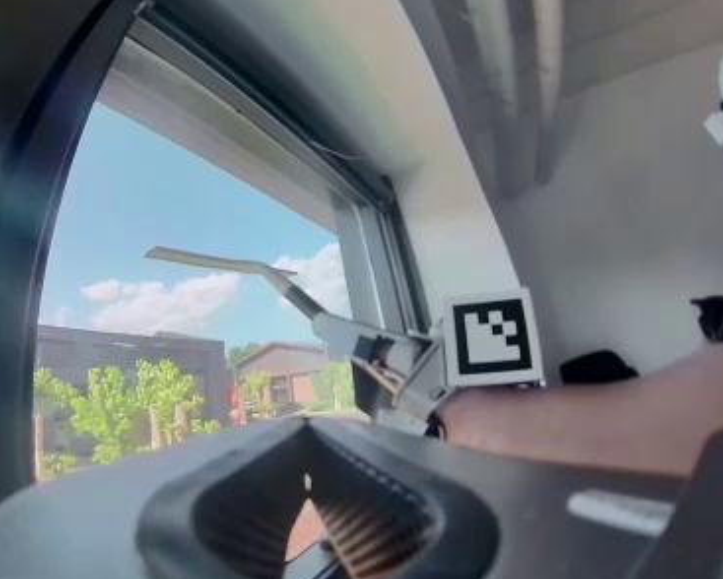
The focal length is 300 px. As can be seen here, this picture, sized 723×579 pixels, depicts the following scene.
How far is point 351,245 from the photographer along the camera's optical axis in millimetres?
889

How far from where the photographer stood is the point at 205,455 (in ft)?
0.226

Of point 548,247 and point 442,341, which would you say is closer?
point 442,341

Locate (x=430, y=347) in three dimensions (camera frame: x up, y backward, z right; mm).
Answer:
(-44, -231, 53)

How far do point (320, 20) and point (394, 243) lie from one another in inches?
22.75

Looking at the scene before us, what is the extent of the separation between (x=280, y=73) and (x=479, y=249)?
24.99 inches

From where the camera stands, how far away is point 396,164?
870mm

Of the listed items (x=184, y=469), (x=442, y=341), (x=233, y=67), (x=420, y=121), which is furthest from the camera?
(x=420, y=121)

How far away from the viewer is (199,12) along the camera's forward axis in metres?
0.273

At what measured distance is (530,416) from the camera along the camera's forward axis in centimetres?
20.2

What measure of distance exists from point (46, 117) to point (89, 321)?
0.239 metres

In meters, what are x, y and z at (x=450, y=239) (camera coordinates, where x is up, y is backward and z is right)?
(0.137, -0.826, 0.247)

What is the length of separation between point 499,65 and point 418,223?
1.859ft

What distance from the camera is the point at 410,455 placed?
8.0cm

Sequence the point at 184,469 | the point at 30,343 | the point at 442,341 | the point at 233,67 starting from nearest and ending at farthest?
the point at 184,469 < the point at 30,343 < the point at 442,341 < the point at 233,67

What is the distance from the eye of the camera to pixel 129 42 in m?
0.263

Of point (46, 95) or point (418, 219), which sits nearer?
point (46, 95)

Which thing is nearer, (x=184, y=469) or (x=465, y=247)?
(x=184, y=469)

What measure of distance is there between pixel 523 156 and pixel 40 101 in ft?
5.242

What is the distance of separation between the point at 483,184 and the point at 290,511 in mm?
1631

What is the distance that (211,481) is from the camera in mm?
58

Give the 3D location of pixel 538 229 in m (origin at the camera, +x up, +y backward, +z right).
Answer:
(0.311, -1.543, 0.968)

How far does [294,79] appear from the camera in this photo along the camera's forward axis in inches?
20.32
